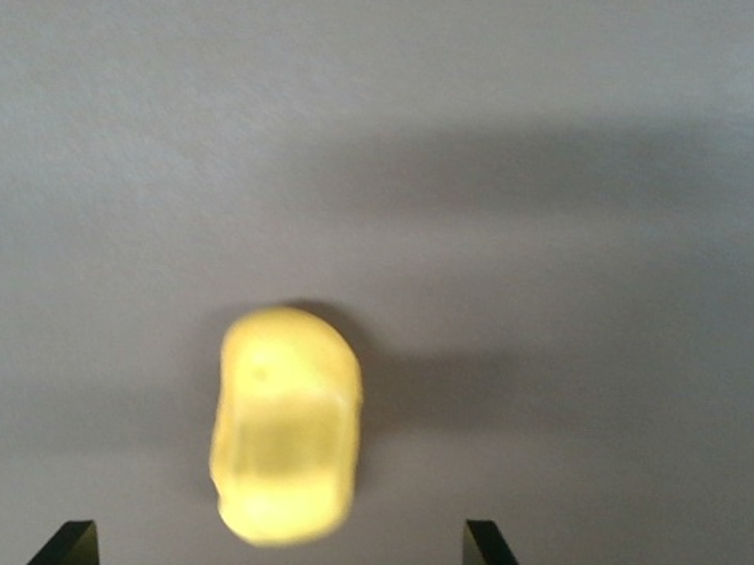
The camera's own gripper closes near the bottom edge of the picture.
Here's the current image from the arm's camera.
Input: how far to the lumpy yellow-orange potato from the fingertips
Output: Approximately 5.6 centimetres
